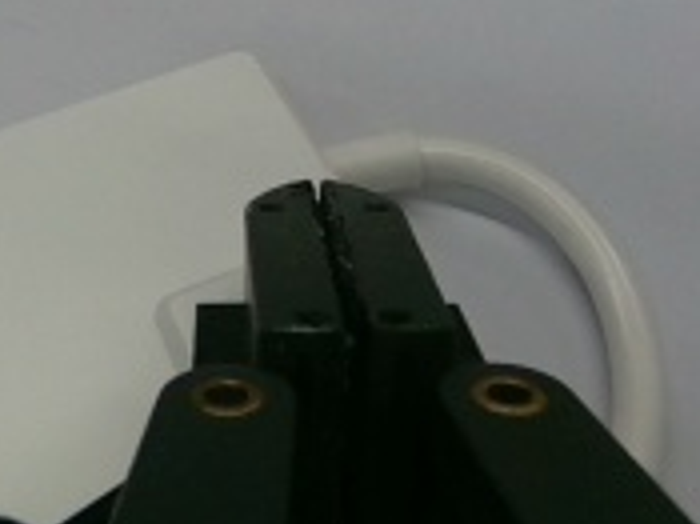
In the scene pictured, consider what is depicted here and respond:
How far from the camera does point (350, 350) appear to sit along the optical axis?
79 mm

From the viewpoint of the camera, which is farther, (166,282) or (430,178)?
(430,178)

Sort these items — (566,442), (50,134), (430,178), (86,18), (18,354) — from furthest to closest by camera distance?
(86,18) > (430,178) > (50,134) > (18,354) > (566,442)

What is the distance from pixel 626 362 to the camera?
139 millimetres

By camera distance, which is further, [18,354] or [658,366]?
[658,366]

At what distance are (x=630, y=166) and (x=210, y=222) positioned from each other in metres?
0.08

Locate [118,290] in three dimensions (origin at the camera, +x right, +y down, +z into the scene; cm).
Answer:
(-3.2, 0.4, 11.8)

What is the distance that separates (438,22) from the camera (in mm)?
187

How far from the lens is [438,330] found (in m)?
0.08

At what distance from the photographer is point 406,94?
0.17 metres

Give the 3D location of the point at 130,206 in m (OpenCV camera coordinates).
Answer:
(-0.033, -0.008, 0.127)

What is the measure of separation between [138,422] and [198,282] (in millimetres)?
25

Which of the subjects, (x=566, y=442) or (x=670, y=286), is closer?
(x=566, y=442)

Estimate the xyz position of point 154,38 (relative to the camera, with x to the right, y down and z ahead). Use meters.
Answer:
(-0.042, -0.048, 0.182)

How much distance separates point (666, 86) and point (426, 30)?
0.05 metres

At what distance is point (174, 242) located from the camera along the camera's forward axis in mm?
123

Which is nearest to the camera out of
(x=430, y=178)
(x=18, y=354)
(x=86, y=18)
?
(x=18, y=354)

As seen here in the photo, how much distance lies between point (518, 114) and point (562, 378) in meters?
0.06

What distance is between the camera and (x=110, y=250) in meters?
0.12

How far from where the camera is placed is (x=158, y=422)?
69mm

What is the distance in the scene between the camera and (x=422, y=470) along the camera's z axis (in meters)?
0.08

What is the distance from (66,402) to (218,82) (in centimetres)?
6.0

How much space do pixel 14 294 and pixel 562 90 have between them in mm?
113
